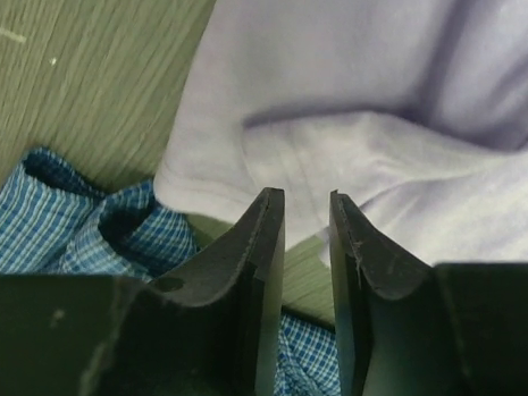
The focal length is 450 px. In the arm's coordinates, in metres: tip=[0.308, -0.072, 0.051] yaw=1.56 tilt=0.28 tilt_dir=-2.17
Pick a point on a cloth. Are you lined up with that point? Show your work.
Cloth: at (50, 222)
Spot straight below the gripper: (327, 131)
Offset right in the image ≈ -0.149 m
Offset up in the image ≈ -0.082 m
Image right, in the arm's axes = (cos(yaw), sin(yaw)) = (cos(1.56), sin(1.56)) = (0.011, 1.000)
Image up, in the arm's axes = (-sin(yaw), cos(yaw)) = (-1.000, 0.011)
Move = offset right × image right + offset up × image up = -0.149 × (0.011, 1.000) + (-0.082) × (-1.000, 0.011) = (0.080, -0.150) m
Target = tip + move = (0.308, -0.072) + (0.080, -0.150) = (0.388, -0.222) m
Distance to move = √(0.080² + (-0.150)²) = 0.170 m
Lined up (within 0.02 m)? 0.170 ≥ 0.02, so no
